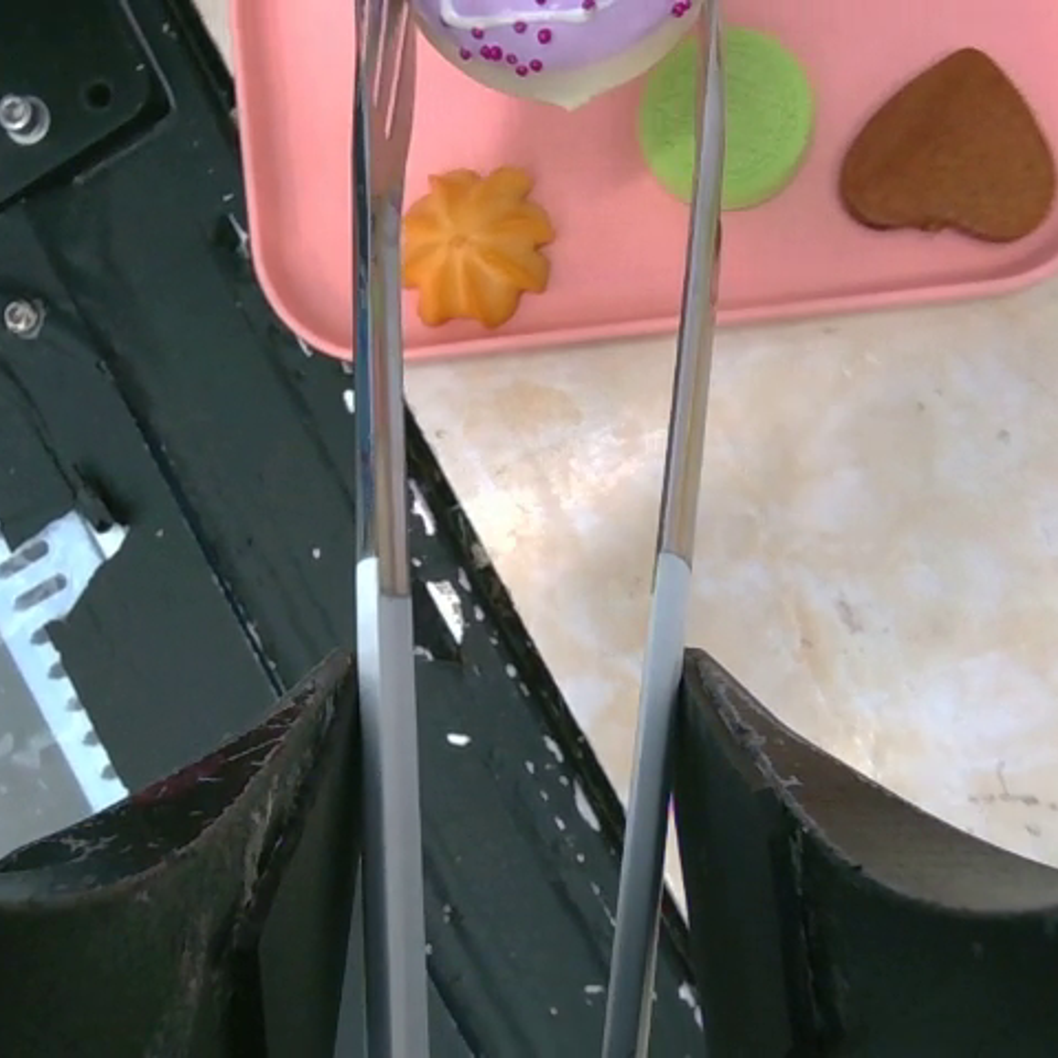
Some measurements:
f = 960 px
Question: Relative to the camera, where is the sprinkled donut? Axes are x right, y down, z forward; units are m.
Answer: [-0.001, -0.090, 0.176]

